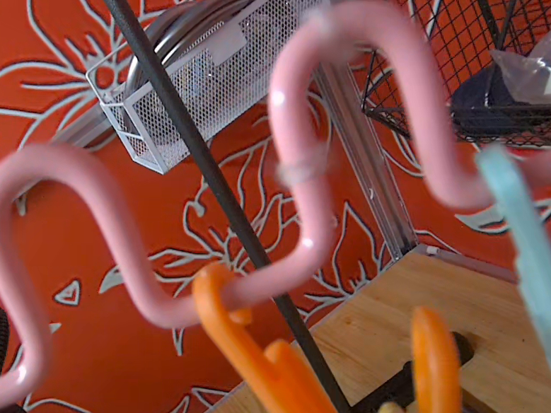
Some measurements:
Question: Pixel [433, 376] and pixel [189, 51]: which of them is farther from the lens?
Answer: Pixel [189, 51].

Question: Estimate the camera's range to pixel [358, 307]. (Unit: mm)
Answer: Roughly 762 mm.

Question: Work out how far pixel [358, 307] is from pixel [189, 51]. (Unit: mm)
Answer: Roughly 444 mm.

Question: What is the depth value of pixel [189, 135]? (Unit: mm)
Answer: Roughly 417 mm.

